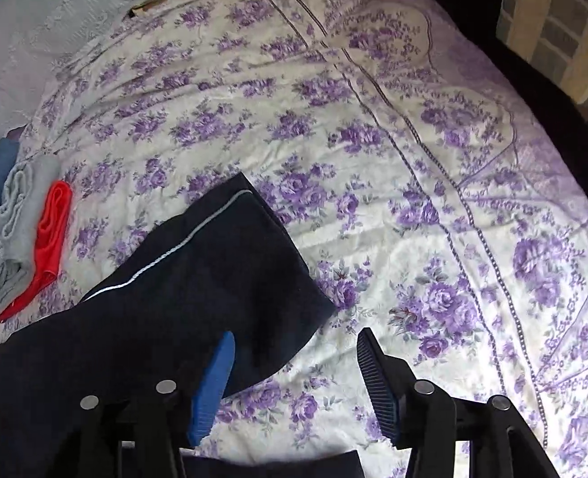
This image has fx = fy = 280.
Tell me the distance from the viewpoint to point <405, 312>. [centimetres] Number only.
18.2

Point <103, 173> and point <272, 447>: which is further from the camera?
point <103, 173>

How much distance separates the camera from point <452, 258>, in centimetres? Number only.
19.4

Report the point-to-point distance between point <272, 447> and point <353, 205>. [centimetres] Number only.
19.9

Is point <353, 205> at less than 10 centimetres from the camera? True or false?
False.

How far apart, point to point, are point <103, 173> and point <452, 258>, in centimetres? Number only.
40.4

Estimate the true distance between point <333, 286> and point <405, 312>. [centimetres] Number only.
5.7

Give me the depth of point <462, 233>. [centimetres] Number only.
20.2

